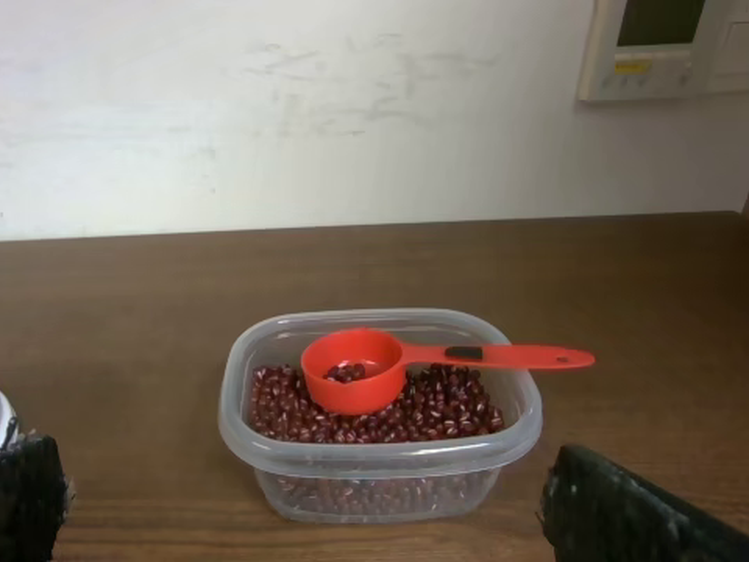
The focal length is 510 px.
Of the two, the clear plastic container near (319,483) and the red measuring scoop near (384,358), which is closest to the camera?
The clear plastic container

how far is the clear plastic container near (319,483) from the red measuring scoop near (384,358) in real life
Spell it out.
Eighty-five millimetres

